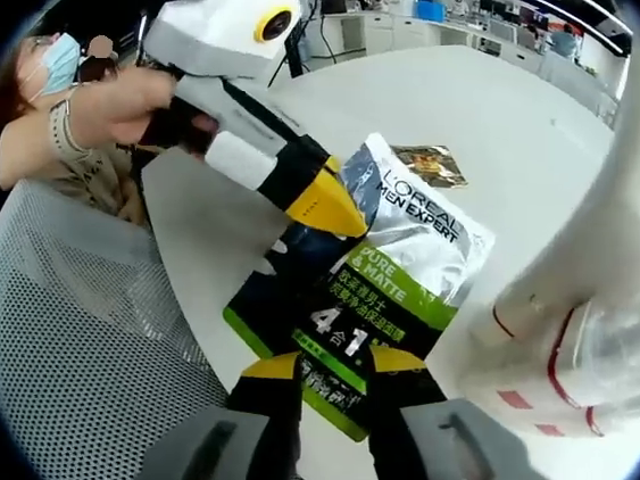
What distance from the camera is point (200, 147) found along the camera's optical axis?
99 millimetres

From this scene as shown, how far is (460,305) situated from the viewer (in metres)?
0.123

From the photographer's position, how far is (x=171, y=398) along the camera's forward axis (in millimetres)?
123

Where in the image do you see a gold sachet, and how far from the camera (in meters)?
[430, 164], 0.195 meters

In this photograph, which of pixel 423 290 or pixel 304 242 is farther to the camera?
pixel 304 242

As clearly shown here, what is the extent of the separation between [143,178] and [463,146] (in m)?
0.420

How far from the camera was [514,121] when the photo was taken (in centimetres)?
23.7

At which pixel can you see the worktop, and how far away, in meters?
(507, 121), 0.237 meters

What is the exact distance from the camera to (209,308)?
0.493 feet

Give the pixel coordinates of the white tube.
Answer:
(609, 314)

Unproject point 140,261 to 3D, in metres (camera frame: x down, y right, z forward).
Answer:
(0.019, -0.175, 0.185)

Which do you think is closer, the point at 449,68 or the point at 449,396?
the point at 449,396

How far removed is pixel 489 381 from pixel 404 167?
137 millimetres

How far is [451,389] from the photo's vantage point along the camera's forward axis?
0.099 meters

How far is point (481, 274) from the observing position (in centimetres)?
13.2

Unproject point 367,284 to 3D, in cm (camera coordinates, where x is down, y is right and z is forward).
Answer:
(2.6, 2.8, 13.6)

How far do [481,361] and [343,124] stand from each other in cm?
26.1

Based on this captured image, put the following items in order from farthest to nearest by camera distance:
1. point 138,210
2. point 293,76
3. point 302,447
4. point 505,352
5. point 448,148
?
point 293,76 → point 138,210 → point 448,148 → point 302,447 → point 505,352

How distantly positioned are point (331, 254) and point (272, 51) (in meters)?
0.136

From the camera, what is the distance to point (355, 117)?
0.848ft
